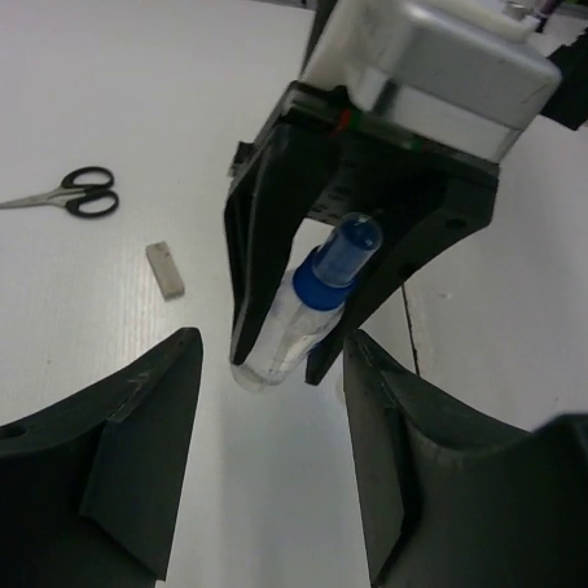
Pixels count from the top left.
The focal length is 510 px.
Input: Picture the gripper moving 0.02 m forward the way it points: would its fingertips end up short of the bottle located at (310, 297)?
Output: Yes
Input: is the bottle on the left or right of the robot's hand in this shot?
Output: right
